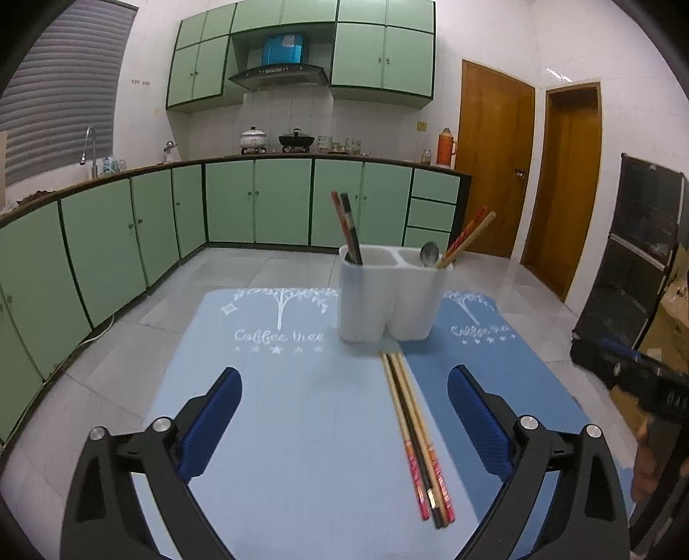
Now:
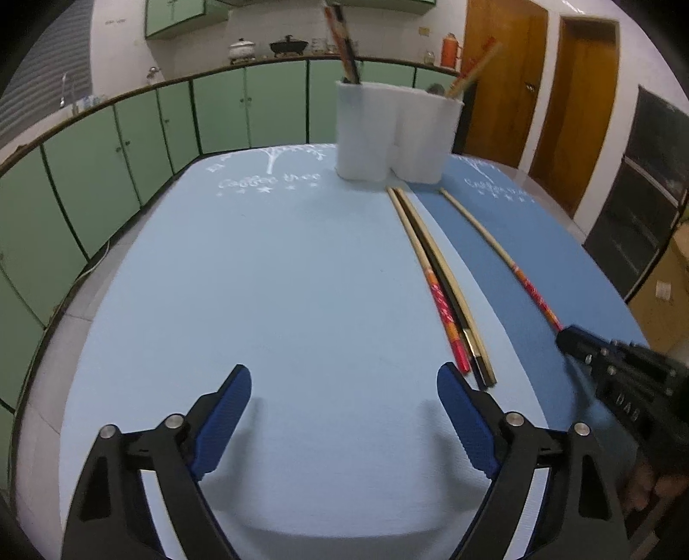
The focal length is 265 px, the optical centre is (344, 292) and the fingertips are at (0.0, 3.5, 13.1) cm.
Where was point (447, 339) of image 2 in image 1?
[416, 496]
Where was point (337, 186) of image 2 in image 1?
[338, 351]
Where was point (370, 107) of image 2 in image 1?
[371, 283]
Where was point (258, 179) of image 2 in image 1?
[269, 336]
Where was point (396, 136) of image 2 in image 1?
[392, 304]
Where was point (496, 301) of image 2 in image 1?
[460, 463]
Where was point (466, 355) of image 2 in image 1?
[428, 507]
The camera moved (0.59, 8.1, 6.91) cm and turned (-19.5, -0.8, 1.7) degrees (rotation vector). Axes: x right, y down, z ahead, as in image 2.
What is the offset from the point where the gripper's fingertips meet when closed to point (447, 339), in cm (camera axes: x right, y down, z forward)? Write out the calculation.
Match in image 1: (416, 496)
Lens distortion: too large to triangulate
Depth by eye: about 15.8 cm
Right of the camera: about 6.6 cm
Down from the camera: about 3.0 cm
From the fingertips = (right, down, depth) - fingertips = (6.6, 3.0, 15.8) - (0.0, 3.5, 13.1) = (6.6, -0.5, 2.7) cm
Would closing now pinch that exact spot? no
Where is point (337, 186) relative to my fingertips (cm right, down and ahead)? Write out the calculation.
Match in image 1: (338, 351)
Lens distortion: too large to triangulate
Depth by eye: about 29.1 cm
Right of the camera: about -0.8 cm
Down from the camera: about -12.4 cm
From the fingertips = (right, down, depth) - fingertips = (-0.8, -12.4, 29.1) - (0.0, 3.5, 13.1) = (-0.8, -15.9, 16.0) cm
Would closing now pinch that exact spot? no
